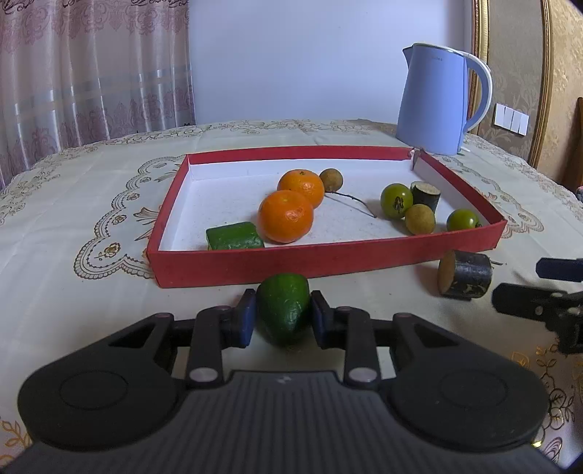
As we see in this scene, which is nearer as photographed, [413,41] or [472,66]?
[472,66]

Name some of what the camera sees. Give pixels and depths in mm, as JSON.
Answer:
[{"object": "red tray", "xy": [328, 257], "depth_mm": 176}]

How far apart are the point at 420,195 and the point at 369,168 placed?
0.117m

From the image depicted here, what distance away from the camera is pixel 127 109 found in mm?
828

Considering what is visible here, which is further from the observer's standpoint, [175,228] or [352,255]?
[175,228]

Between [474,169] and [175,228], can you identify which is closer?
[175,228]

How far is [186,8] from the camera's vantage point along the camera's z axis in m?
0.897

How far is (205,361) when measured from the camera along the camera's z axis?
2.62 inches

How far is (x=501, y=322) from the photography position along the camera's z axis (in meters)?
0.145

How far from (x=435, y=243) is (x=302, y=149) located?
0.202 meters

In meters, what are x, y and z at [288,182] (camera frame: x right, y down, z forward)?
(0.004, -0.044, 0.241)

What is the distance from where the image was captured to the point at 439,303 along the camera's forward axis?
167 mm

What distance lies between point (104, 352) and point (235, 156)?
0.934 feet

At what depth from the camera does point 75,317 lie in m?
0.144

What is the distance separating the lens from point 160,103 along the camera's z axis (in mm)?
1043

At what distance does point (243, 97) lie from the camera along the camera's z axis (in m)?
1.130

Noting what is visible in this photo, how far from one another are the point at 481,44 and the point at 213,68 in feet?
3.773

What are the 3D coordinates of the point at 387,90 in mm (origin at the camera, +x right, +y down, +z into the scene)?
(433, -587, 972)
